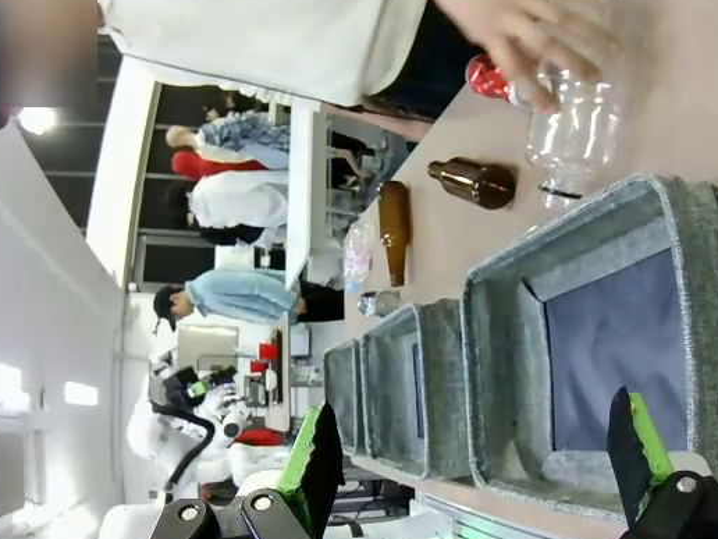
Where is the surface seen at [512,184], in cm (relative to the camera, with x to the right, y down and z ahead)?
(17.6, -9.7, 56.1)

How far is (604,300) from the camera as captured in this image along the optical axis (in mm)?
403

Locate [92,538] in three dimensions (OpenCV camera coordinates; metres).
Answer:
(-2.436, 2.441, 3.729)

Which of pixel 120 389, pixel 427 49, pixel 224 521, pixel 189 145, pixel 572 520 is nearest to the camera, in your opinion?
pixel 224 521

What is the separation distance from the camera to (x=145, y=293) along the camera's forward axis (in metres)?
5.773

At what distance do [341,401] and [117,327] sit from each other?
5.151 m

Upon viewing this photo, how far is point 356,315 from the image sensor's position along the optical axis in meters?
1.210

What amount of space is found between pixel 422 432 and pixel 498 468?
28.7cm

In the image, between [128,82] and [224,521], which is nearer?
[224,521]

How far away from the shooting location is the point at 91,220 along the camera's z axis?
546.4 centimetres

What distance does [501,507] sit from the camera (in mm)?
551

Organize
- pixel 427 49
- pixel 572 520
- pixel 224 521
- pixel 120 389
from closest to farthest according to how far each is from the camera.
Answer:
pixel 224 521 < pixel 572 520 < pixel 427 49 < pixel 120 389

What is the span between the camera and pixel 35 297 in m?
3.055

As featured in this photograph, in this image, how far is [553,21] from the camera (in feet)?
1.164

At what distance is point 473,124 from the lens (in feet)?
2.189

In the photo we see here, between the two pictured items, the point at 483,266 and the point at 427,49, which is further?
the point at 427,49

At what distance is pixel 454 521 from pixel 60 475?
3.582 meters

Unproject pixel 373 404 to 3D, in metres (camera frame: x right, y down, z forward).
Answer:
(0.024, 0.229, 0.842)

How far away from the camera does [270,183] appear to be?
386.3 centimetres

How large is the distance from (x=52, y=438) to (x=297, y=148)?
2.845 metres

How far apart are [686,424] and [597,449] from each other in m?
0.108

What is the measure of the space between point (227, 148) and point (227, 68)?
2937 mm

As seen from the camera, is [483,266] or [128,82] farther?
[128,82]
